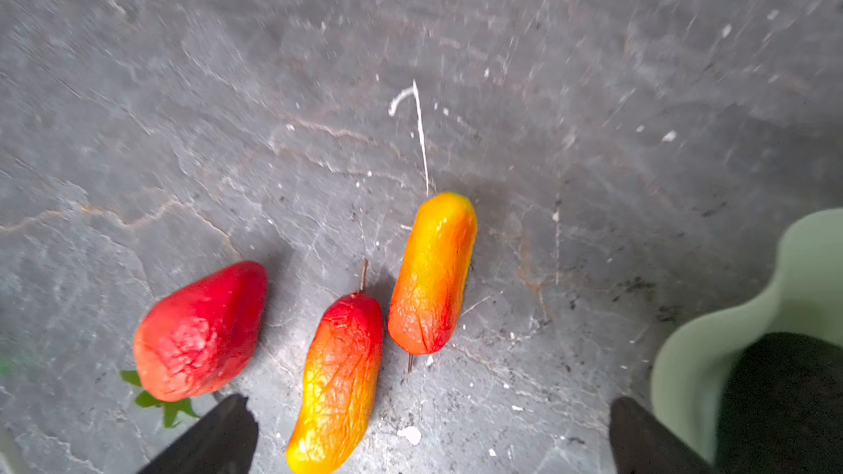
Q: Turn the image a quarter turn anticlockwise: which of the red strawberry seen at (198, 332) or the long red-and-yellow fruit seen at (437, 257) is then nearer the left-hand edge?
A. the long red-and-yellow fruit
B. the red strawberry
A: A
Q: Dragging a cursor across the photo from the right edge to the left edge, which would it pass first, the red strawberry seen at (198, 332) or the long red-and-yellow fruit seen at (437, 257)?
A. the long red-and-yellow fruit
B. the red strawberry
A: A
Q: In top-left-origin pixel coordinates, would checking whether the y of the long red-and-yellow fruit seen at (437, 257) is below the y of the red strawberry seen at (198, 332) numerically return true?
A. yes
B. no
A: A
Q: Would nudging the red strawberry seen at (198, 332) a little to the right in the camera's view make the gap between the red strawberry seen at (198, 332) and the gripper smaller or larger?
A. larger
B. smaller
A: B
